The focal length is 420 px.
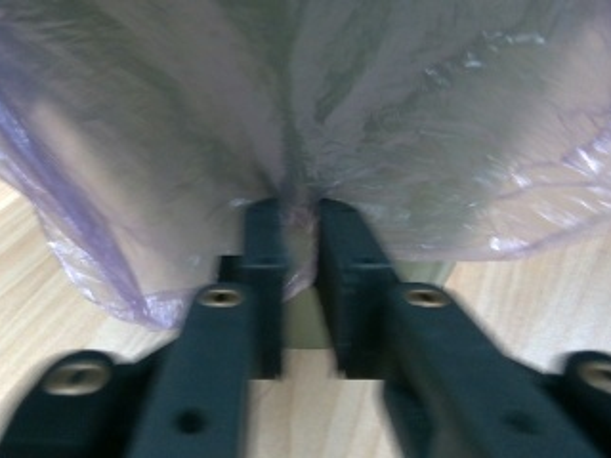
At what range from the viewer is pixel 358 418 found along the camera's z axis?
0.575 ft

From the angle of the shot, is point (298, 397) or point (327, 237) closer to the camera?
point (327, 237)

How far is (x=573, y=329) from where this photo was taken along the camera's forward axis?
0.649ft

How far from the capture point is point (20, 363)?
199 mm

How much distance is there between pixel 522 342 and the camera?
19.4 centimetres

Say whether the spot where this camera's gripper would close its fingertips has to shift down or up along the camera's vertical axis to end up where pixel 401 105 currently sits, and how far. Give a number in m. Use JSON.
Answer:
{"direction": "up", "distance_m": 0.032}

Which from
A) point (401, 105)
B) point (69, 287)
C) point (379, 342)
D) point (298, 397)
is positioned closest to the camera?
point (379, 342)

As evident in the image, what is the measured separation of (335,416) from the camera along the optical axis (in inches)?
6.94

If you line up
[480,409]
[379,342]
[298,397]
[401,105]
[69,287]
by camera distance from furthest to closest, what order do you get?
[69,287] > [298,397] > [401,105] > [379,342] > [480,409]

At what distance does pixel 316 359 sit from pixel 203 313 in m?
0.135

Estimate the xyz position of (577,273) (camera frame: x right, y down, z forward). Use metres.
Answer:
(0.134, 0.022, 0.217)

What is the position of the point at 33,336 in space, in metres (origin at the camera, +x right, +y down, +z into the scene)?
(-0.146, 0.058, 0.209)

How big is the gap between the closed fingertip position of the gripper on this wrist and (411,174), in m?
0.033

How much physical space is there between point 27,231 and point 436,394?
0.944ft

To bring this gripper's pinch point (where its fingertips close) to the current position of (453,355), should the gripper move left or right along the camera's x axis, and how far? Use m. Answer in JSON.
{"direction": "right", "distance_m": 0.022}

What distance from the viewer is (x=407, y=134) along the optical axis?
0.347ft

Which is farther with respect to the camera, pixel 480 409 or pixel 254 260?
pixel 254 260

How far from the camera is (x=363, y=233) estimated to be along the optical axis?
0.302ft

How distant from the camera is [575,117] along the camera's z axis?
11.0 cm

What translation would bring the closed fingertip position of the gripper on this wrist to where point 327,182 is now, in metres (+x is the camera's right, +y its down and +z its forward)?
(0.007, -0.015, 0.000)

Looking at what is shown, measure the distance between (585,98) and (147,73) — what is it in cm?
10.7

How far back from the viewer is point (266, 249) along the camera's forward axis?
86 millimetres

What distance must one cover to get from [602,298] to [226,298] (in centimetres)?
20.5

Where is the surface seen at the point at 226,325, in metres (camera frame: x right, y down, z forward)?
(-0.013, 0.015, 0.065)

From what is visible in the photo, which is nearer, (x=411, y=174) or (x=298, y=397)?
(x=411, y=174)

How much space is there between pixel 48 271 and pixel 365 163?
0.217 metres

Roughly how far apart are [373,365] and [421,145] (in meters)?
0.057
